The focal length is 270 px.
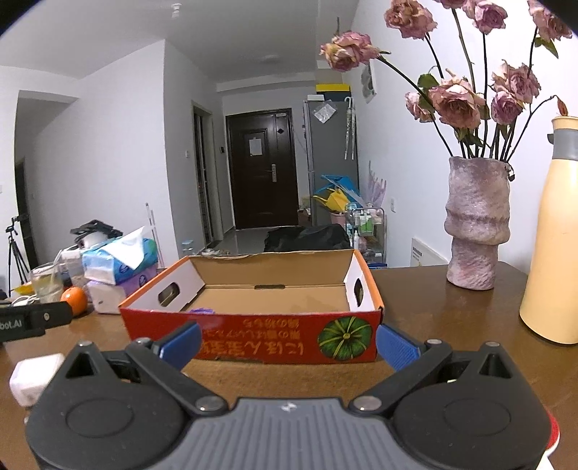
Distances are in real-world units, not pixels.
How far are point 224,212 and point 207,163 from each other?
2.957 ft

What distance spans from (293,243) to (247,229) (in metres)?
3.35

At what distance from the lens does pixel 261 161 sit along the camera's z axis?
4.43 m

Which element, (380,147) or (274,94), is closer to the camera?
(380,147)

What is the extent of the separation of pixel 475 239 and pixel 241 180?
453.6 cm

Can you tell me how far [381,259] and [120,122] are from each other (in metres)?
2.98

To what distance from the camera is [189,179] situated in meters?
3.01

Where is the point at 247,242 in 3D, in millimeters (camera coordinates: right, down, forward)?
(-617, -269, 3872)

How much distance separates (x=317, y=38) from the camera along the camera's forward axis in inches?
91.62

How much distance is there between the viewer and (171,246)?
2.65 metres

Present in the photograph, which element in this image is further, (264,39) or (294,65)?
(294,65)

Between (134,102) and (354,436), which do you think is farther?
(134,102)

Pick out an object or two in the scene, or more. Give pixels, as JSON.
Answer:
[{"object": "white block", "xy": [34, 378]}, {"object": "purple cap", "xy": [201, 310]}, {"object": "cardboard box", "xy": [253, 311]}]

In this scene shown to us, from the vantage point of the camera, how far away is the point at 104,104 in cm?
214.3

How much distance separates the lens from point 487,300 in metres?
0.38

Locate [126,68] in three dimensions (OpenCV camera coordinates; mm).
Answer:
(-1833, -2165, 2018)

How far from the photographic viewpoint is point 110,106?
7.066 feet

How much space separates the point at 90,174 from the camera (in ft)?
7.84
